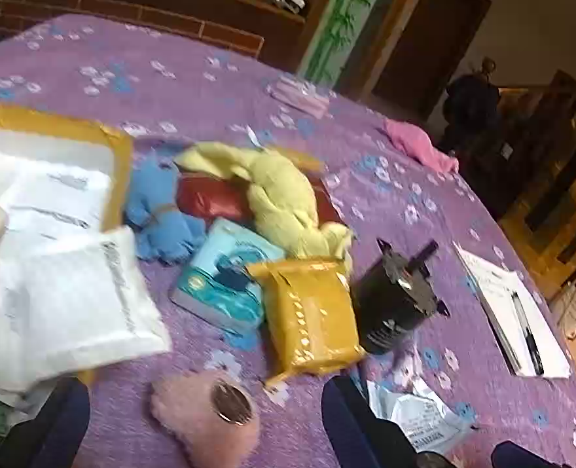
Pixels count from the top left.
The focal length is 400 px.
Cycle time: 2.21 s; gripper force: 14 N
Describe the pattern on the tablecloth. The tablecloth is purple with a scattered print of white and blue flowers.
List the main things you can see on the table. There are several packets, a pale yellow plush toy, a blue item, a black cylindrical object, a pink cloth, and a notepad with a pen.
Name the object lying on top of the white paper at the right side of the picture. A black pen
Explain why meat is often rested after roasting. Resting lets the juices settle back through the meat so it stays moist when sliced.
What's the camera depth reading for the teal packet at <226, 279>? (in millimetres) 250 mm
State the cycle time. The cycle time is 2.21 s.
